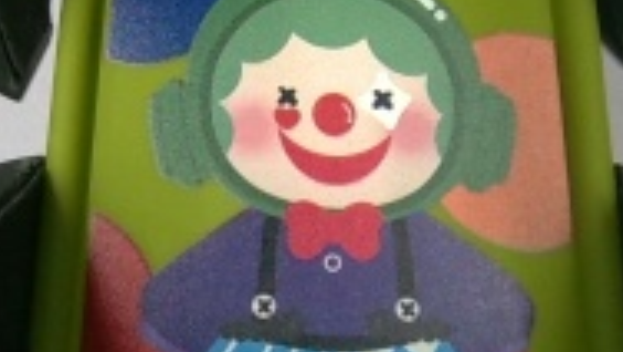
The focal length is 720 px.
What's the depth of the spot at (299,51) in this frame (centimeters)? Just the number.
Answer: 8.9
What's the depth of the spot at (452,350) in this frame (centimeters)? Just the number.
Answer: 8.3
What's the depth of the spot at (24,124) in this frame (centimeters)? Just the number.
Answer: 18.6
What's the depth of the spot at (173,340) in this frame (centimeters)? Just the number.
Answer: 8.1
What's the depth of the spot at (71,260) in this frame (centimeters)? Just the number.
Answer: 8.2
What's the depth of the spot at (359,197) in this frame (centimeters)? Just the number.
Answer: 8.6
